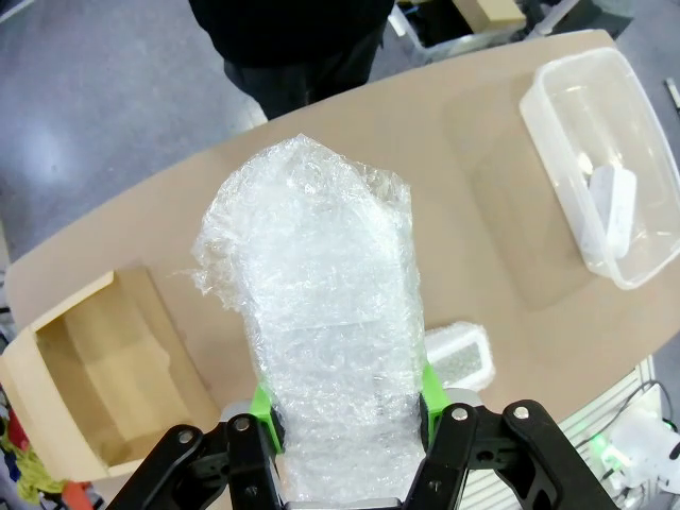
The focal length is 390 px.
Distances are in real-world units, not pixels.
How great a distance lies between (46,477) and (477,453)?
1.867 meters

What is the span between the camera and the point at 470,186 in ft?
1.688

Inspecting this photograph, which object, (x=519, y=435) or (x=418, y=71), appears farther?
(x=418, y=71)

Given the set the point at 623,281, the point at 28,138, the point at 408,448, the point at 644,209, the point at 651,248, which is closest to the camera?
the point at 408,448

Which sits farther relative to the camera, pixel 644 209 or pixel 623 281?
pixel 644 209

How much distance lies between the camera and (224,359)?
1.658 ft

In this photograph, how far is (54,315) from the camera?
403 millimetres

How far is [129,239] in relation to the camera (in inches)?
19.44

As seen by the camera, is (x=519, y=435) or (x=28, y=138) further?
(x=28, y=138)

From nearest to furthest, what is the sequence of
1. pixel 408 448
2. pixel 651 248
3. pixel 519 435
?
pixel 519 435 < pixel 408 448 < pixel 651 248

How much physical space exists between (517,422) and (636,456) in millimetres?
834

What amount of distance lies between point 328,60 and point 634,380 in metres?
0.951

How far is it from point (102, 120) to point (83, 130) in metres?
0.111

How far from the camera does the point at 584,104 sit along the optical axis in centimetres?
51.8

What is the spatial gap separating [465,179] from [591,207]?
7.05 inches

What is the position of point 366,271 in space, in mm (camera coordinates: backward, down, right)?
(-106, 3, 6)

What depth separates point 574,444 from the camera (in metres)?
0.680

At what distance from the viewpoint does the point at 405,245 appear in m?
0.109

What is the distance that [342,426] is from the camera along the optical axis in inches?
4.71

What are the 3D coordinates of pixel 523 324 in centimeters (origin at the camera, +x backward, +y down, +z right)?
(-52.4, 9.3, 26.4)

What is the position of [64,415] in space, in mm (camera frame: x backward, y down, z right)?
(-413, 219, -397)

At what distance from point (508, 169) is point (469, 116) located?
96 millimetres

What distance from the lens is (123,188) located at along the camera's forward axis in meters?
1.387
